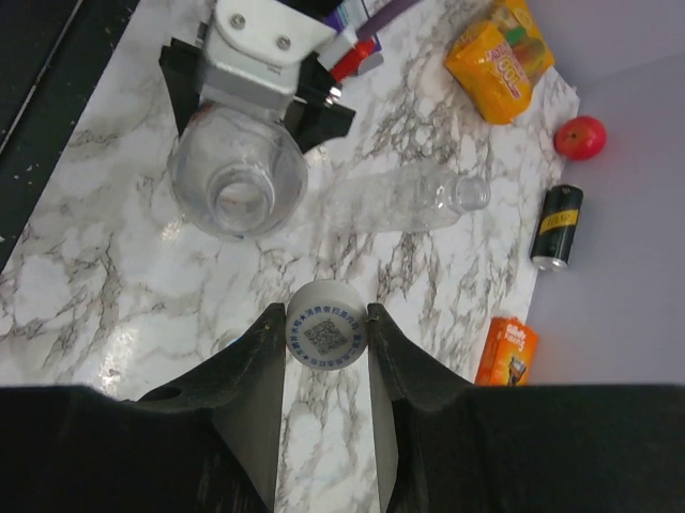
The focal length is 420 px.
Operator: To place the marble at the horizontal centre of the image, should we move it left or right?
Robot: right
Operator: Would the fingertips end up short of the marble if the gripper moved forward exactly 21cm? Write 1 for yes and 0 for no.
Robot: 0
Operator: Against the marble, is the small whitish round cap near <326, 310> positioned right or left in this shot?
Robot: right
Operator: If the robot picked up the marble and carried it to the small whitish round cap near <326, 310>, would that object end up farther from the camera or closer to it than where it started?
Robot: closer
